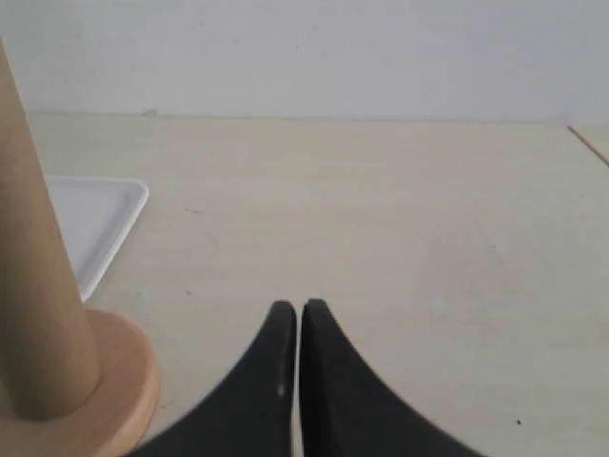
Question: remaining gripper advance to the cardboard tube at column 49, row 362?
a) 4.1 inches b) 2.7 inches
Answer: a

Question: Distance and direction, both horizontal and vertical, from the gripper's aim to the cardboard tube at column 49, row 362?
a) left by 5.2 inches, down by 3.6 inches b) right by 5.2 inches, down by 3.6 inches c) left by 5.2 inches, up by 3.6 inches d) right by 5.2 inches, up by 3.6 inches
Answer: a

